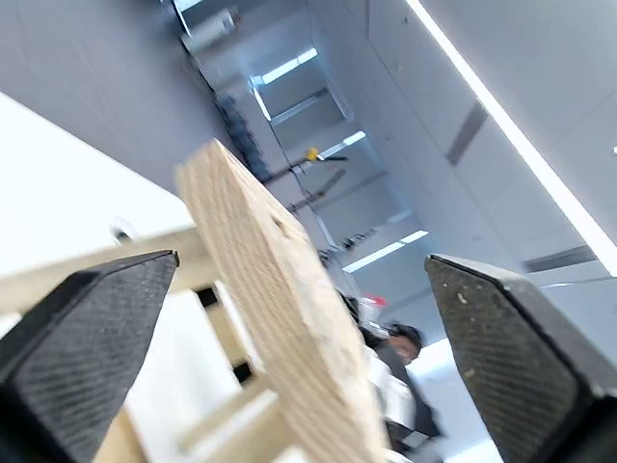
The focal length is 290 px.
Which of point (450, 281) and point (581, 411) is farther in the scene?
point (450, 281)

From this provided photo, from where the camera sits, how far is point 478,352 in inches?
3.04

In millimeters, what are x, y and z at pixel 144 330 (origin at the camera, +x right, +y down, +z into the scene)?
(-49, 25, 87)

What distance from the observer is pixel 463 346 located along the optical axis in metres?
0.083

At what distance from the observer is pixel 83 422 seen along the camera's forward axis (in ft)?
0.232

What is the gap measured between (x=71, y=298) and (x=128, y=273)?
0.014m

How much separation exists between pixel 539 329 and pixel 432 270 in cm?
3.7

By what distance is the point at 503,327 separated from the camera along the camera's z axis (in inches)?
2.71

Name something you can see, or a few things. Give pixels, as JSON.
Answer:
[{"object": "seat board", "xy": [279, 310]}]

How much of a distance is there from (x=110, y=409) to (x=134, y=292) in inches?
1.23

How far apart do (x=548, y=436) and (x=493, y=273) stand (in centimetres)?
3.5

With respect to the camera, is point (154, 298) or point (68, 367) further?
point (154, 298)

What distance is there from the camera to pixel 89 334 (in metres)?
0.070

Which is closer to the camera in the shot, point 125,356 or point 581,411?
point 581,411

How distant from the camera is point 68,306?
0.212 feet

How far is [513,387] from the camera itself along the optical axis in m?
0.069

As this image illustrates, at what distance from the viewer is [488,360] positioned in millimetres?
75

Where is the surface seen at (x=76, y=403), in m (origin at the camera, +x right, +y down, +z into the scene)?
(-0.055, 0.037, 0.069)
